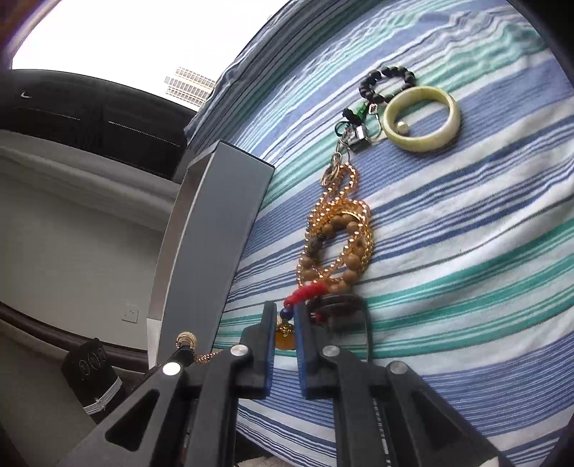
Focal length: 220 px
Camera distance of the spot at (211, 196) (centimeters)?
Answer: The camera is 29.5 cm from the spot at (211, 196).
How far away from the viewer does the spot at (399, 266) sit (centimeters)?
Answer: It's roughly 14.5 cm from the lens.
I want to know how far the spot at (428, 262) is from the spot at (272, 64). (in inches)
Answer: Straight line: 23.0 in.
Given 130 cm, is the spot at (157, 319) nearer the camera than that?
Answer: yes
